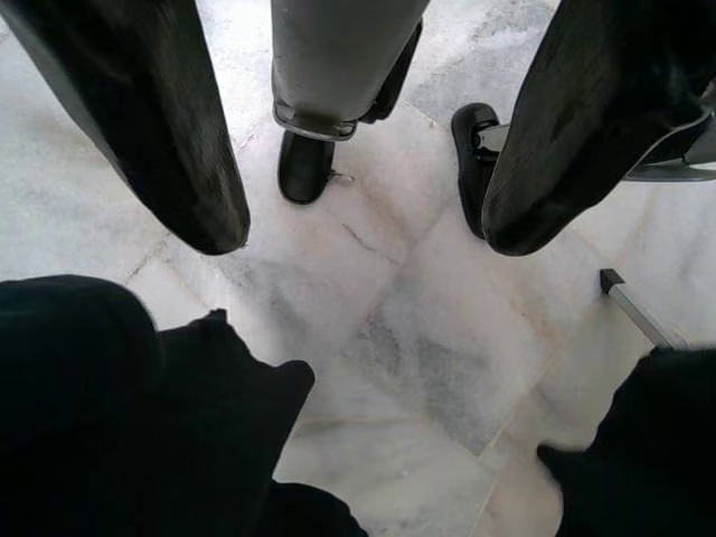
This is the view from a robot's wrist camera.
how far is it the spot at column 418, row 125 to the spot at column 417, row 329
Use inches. 11.4 inches
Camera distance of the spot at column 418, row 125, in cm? 62.7 centimetres
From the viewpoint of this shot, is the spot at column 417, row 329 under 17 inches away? No
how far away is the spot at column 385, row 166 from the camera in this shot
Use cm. 62.7 centimetres
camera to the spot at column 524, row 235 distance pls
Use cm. 8.7 centimetres
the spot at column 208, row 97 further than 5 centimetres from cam Yes
